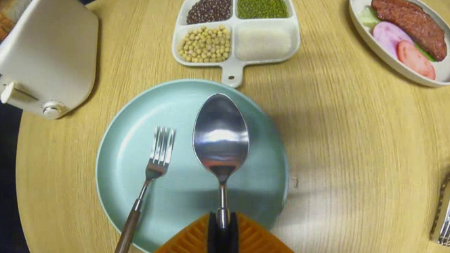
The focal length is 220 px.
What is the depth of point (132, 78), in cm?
29.5
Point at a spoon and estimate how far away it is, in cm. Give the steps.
Pixel: (219, 125)
Edges: (200, 161), (244, 161)
Span in pixels = 244 - 200 = 44 px
Physical span: about 3.2 cm
Depth = focal length * physical span / span in pixels = 220 * 3.2 / 44 = 16.0 cm
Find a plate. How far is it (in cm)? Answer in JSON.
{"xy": [183, 192], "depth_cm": 22.6}
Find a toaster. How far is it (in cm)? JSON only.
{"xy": [38, 65], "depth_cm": 19.0}
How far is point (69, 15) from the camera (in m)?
0.249
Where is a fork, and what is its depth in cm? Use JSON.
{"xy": [162, 145], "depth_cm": 24.4}
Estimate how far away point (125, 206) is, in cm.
22.6
